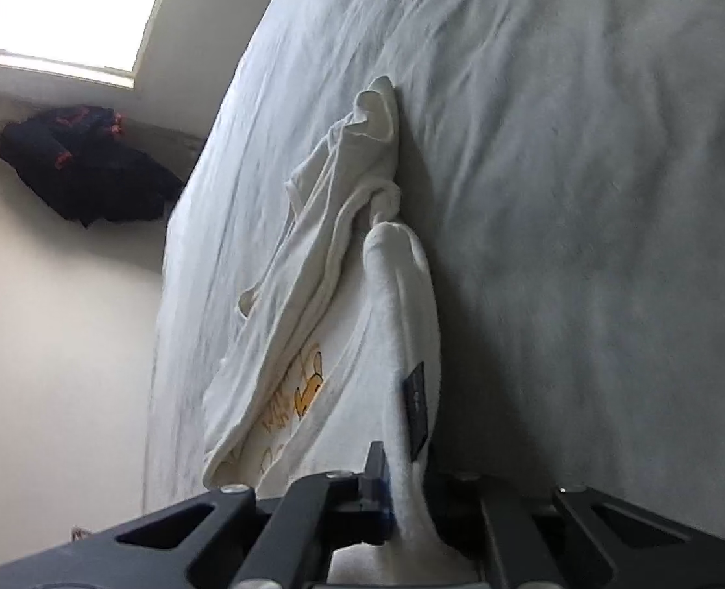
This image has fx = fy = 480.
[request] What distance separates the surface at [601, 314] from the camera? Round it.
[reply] 13 cm.
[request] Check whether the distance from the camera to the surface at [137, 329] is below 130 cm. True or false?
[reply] False.
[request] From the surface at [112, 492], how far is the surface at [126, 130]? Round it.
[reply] 189 cm.
